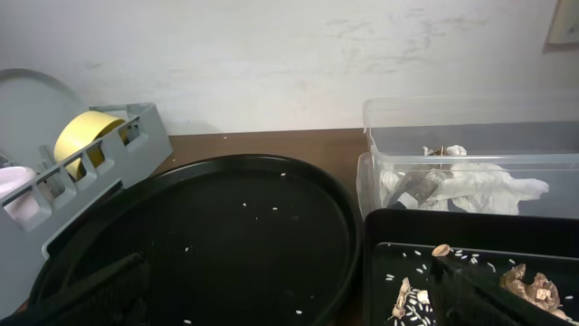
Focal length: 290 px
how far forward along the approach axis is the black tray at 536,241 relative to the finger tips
Something like 15.6 cm.
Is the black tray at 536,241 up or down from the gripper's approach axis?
Move the gripper down.
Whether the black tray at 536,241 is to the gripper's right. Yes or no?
yes
